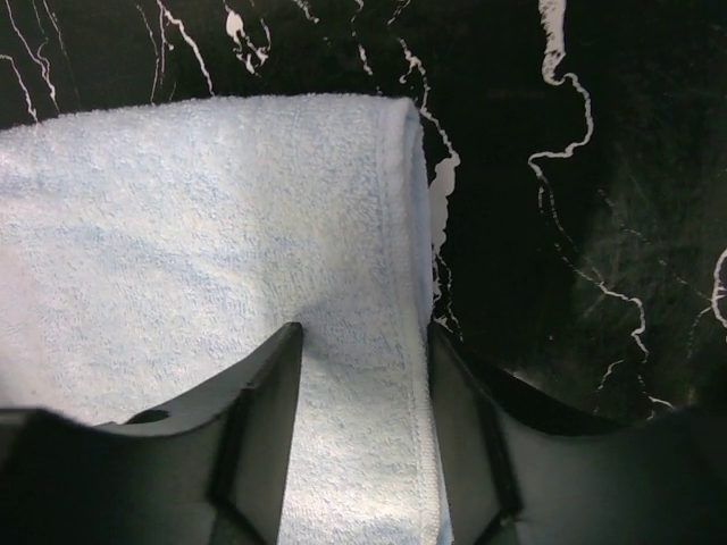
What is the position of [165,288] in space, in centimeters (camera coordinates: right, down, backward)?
(-7.0, 0.4, -15.3)

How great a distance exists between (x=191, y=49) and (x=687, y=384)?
0.626 feet

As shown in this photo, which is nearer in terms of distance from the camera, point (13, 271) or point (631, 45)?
point (631, 45)

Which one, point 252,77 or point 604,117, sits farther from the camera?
point 252,77

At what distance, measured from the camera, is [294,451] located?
0.16 metres

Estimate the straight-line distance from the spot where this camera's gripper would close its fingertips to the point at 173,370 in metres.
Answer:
0.07

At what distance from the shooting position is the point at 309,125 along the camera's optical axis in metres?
0.12

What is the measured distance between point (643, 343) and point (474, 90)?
0.303ft

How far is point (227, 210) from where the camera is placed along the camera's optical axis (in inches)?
5.21

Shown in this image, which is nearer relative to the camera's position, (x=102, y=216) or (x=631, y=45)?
(x=631, y=45)

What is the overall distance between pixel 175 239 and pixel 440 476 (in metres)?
0.12

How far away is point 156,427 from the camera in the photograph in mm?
65

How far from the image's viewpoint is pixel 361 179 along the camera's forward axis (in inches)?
4.58

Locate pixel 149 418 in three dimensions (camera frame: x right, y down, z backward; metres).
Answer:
(-0.036, 0.023, -0.073)

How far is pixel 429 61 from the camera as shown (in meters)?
0.13

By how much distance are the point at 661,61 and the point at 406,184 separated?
7.4 cm

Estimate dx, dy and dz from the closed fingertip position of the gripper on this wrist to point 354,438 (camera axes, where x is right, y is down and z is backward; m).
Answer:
(-0.003, 0.037, -0.005)

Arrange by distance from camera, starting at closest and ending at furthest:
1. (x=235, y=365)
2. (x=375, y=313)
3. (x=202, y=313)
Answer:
(x=235, y=365) < (x=375, y=313) < (x=202, y=313)

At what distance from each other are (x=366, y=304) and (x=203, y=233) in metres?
0.06

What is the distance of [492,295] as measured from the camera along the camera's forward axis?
0.470 feet

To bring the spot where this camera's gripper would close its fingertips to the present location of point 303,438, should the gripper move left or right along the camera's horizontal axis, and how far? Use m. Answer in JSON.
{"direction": "left", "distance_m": 0.021}

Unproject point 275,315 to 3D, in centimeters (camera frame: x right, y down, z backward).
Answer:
(-3.0, 1.2, -14.5)

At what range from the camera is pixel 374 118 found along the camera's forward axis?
0.368 ft

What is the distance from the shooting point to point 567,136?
124mm

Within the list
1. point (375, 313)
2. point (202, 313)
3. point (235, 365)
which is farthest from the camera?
point (202, 313)

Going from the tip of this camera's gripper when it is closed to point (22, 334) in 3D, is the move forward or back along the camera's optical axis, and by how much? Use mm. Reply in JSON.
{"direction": "forward", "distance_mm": 25}

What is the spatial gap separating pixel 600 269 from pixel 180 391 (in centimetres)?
15.2
